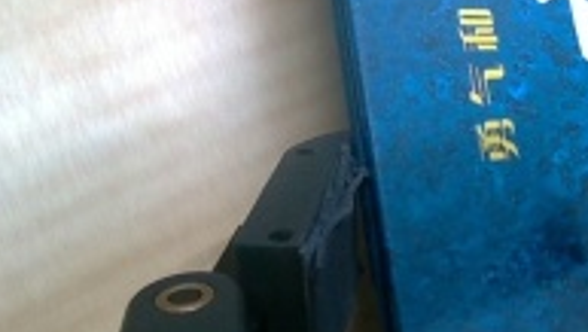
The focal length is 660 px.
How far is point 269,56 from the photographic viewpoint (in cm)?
12.5

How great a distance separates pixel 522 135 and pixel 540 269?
0.023 metres

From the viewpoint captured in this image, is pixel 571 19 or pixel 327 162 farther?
pixel 571 19

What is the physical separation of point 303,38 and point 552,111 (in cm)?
4.9

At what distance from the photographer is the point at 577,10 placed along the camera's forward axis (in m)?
0.120

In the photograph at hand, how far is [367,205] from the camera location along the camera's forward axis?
9.7cm

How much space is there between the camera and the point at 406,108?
0.327 ft

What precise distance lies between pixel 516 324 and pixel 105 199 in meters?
0.068

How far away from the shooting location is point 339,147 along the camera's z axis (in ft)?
0.311

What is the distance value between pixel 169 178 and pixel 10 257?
26mm

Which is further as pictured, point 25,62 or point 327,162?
point 25,62

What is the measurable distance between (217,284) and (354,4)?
49 mm

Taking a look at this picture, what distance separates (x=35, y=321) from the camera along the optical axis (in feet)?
0.352

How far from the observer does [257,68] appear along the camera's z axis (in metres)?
0.124

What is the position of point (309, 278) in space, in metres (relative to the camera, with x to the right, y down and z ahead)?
(0.002, 0.012, 0.073)

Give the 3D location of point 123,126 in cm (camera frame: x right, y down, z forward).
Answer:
(-2.7, -0.6, 11.6)

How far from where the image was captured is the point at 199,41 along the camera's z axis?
4.81 inches

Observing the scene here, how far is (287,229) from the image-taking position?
7.5cm

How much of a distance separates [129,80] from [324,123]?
34 millimetres

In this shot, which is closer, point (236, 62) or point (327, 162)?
point (327, 162)

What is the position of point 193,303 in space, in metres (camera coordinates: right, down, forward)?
(-0.010, 0.015, 0.073)
